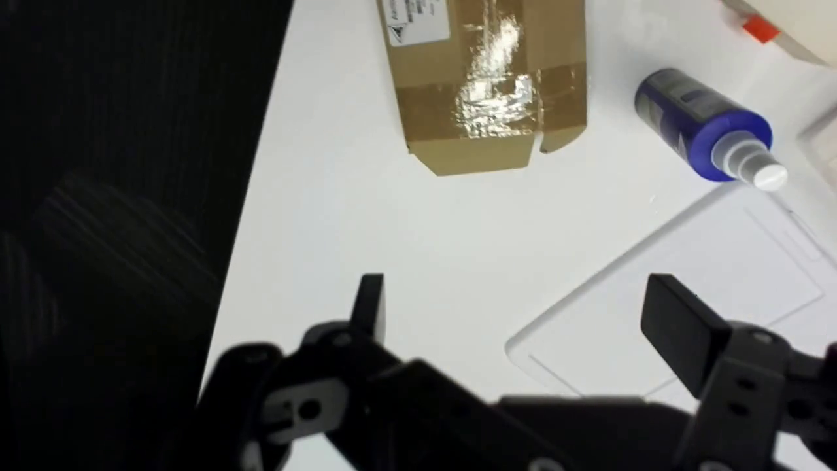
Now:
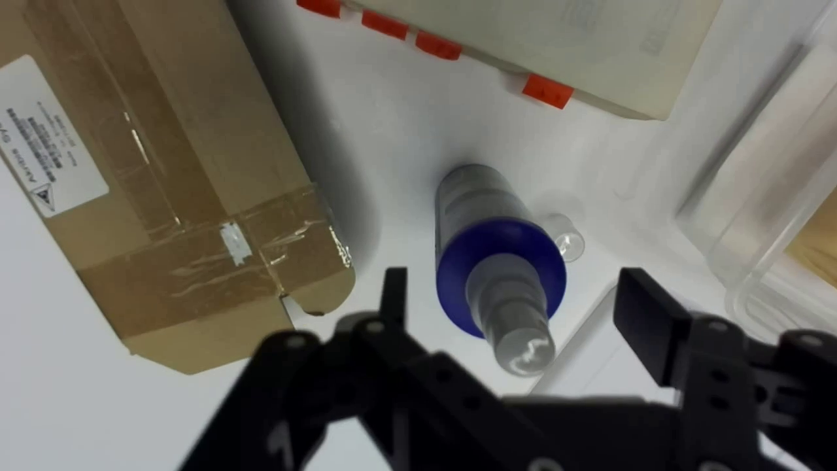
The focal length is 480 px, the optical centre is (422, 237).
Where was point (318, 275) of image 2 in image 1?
[565, 124]
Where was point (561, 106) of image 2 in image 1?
[765, 40]
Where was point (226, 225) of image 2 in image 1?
[522, 78]
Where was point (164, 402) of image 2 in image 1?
[390, 196]
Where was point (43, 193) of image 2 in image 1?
[398, 29]
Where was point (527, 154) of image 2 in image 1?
[716, 69]
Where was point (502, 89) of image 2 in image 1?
[720, 17]
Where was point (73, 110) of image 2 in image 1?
out of view
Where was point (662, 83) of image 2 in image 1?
out of view
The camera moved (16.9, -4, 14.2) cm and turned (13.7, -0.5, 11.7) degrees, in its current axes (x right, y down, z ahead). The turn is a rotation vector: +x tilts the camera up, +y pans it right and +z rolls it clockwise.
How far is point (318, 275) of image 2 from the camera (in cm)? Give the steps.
Same point in image 1: (565, 124)
Lens distortion: small
With the camera's turn undone = (565, 124) rotated by (-13.7, 0.5, -11.7) degrees = (551, 214)
Disparity in x = 551 - 318 = 233 px
Pixels from centre = 551 - 422 = 129 px
Depth = (focal length * move right - pixels from centre * move ahead) / disparity = (480 * 16.9 - 129 * 14.2) / 233 = (8112 - 1831.8) / 233 = 6280.2 / 233 = 27.0 cm
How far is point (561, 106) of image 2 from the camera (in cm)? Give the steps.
Same point in image 1: (765, 40)
Lens distortion: small
With the camera's turn undone = (765, 40) rotated by (-13.7, 0.5, -11.7) degrees = (711, 104)
Disparity in x = 711 - 561 = 150 px
Pixels from centre = 711 - 422 = 289 px
Depth = (focal length * move right - pixels from centre * move ahead) / disparity = (480 * 16.9 - 289 * 14.2) / 150 = (8112 - 4103.8) / 150 = 4008.2 / 150 = 26.7 cm
